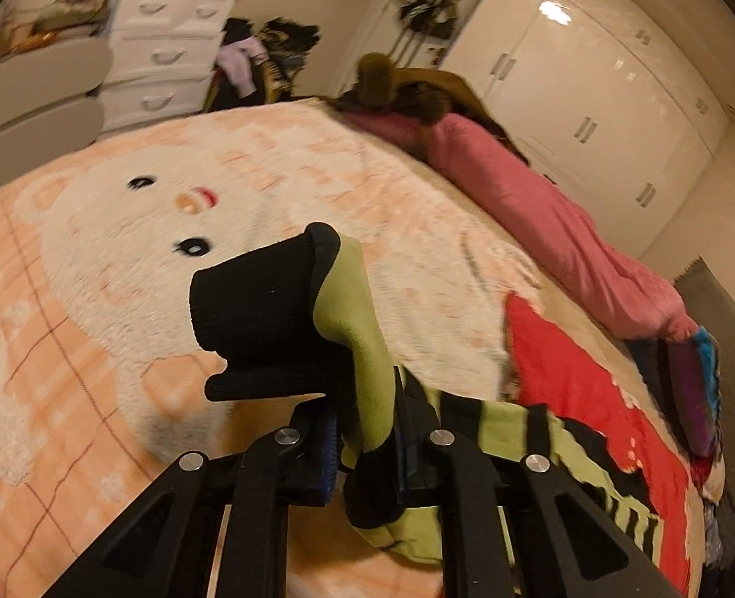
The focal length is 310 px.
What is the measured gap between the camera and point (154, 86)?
2.453 feet

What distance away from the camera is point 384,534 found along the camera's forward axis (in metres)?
0.15

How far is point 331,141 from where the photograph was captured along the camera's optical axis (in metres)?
0.56

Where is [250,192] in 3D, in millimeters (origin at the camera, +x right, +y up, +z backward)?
(-136, 124, -332)

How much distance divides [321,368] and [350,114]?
2.880ft

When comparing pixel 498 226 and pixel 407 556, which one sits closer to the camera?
pixel 407 556

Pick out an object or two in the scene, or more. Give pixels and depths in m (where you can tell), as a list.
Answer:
- red garment (592, 396): 0.369 m
- white dresser (171, 56)
- peach bear-print blanket (110, 284): 0.178 m

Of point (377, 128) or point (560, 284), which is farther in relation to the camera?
point (377, 128)

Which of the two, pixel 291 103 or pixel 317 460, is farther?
pixel 291 103

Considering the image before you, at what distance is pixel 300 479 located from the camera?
0.210ft

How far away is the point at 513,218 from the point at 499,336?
17.32 inches

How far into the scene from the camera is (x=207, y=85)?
3.220ft

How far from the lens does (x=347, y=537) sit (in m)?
0.15

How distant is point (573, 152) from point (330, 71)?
235.0 cm

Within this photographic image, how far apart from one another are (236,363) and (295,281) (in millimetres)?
44

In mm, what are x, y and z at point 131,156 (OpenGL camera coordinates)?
(-294, 180, -277)

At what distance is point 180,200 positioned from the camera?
10.67 inches

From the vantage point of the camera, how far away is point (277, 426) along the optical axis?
0.18 m
